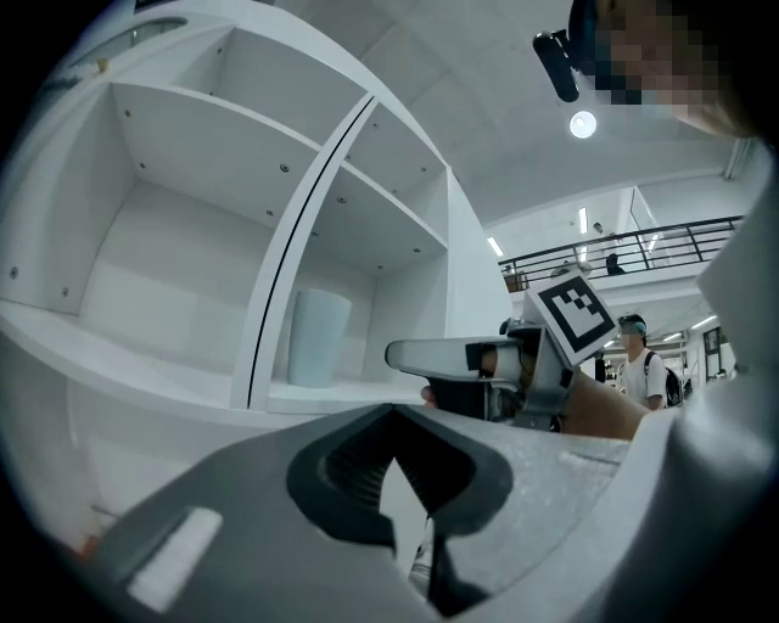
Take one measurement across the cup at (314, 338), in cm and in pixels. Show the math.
True size ≈ 6.6 cm
Opposite edges: (291, 334), (341, 344)
Size in the image = √((341 − 291)² + (344 − 334)²) = 51 px
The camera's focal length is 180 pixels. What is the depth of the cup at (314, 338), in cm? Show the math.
Depth = focal length × true size / size in the image = 180 × 6.6 / 51 = 23.3 cm
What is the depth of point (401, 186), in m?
0.523
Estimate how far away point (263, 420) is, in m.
0.130
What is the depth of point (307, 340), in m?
0.213
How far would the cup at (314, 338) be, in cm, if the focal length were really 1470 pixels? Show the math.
Depth = focal length × true size / size in the image = 1470 × 6.6 / 51 = 190.2 cm
